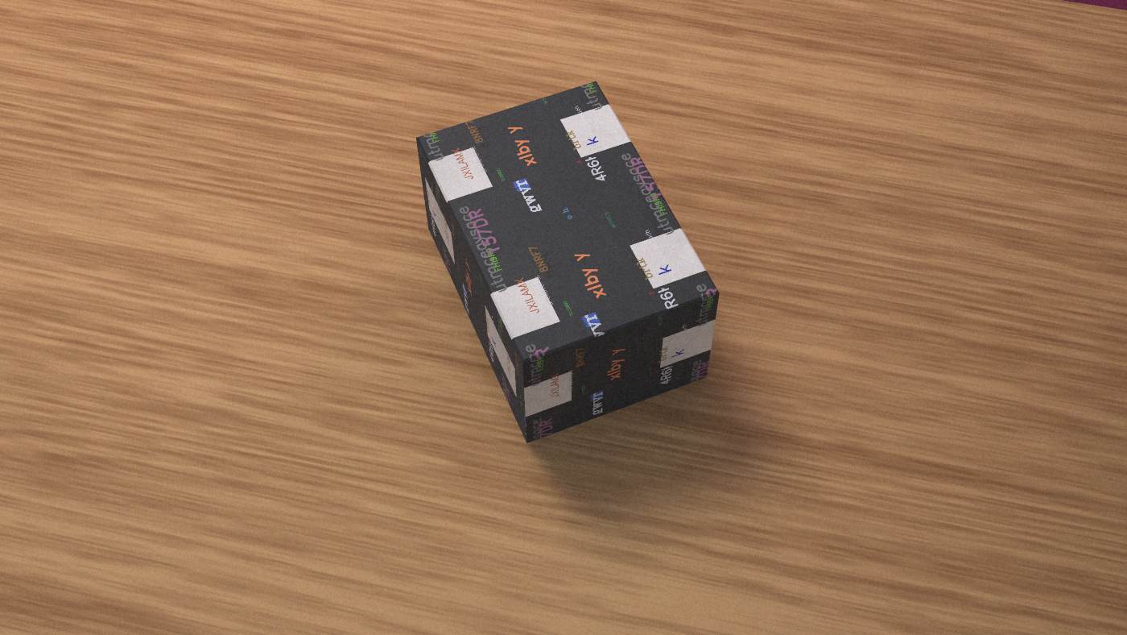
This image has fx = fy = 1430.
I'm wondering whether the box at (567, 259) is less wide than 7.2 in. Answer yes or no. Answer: yes
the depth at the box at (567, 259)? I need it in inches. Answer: Its depth is about 21.4 in.
